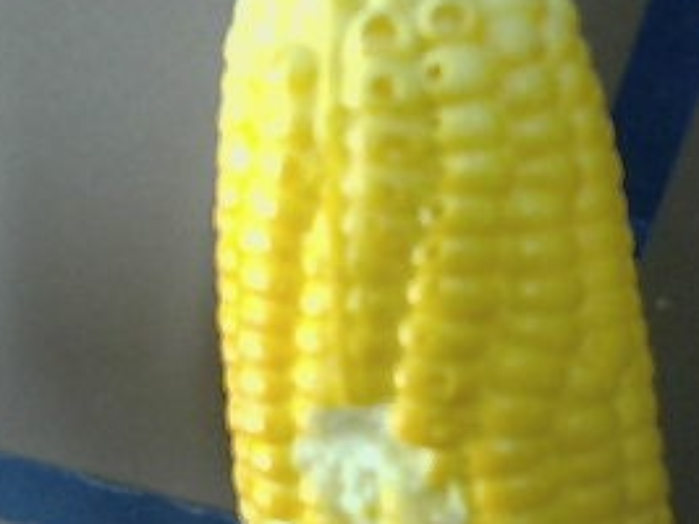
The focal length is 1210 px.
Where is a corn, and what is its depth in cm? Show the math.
Location: (443, 402)
Edge pixels: (218, 284), (625, 228)
Size in the image = √((625 - 218)² + (284 - 228)²) = 411 px
Real size ≈ 4.1 cm
Depth = focal length × real size / size in the image = 1210 × 4.1 / 411 = 12.1 cm
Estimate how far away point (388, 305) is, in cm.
11.2
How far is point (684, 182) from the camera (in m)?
0.16
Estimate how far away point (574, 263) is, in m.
0.11
